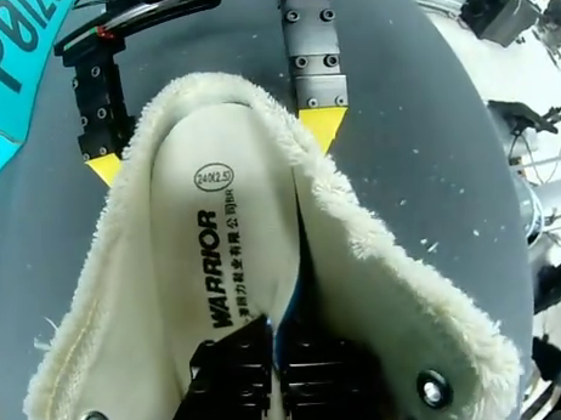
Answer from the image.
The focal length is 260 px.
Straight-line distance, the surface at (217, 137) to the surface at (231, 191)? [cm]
I get 2.2 centimetres.
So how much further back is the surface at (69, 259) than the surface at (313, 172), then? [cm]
About 4.0 centimetres.
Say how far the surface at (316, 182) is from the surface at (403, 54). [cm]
I get 15.2 centimetres.
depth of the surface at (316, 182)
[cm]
The camera is 8.4 centimetres from the surface at (316, 182).
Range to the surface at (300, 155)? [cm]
Depth: 8.8 centimetres.
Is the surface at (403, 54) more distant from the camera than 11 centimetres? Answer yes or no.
Yes.
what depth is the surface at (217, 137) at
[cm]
Roughly 9.7 centimetres.
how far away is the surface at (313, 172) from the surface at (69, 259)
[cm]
About 16.2 centimetres.
